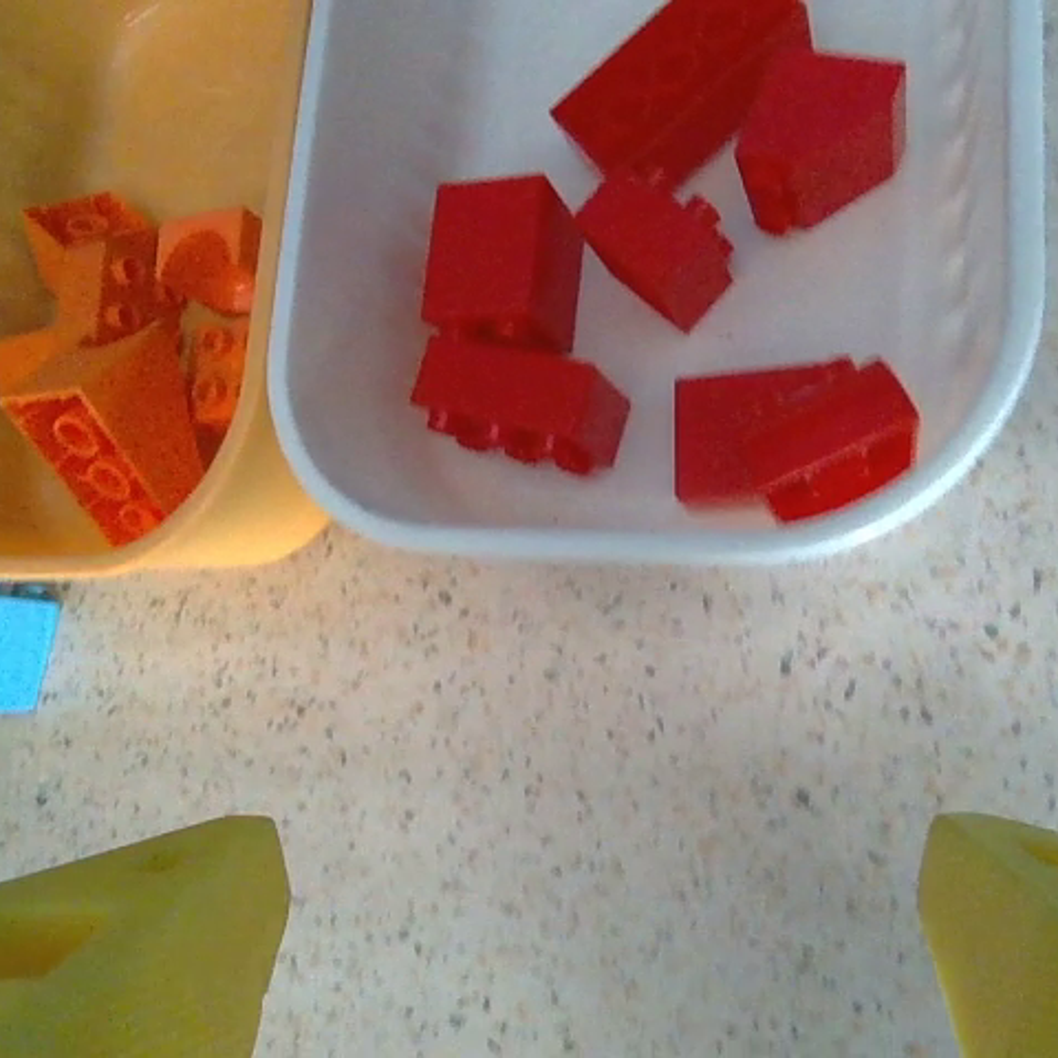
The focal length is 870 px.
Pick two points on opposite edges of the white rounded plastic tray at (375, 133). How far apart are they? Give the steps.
Physical size ≈ 16.3 cm
Opposite edges: (278, 282), (1043, 282)
Apparent size = 1043 − 278 = 765 px
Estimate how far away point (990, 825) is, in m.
0.08
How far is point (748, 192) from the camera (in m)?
0.21
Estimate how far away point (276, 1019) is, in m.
0.25
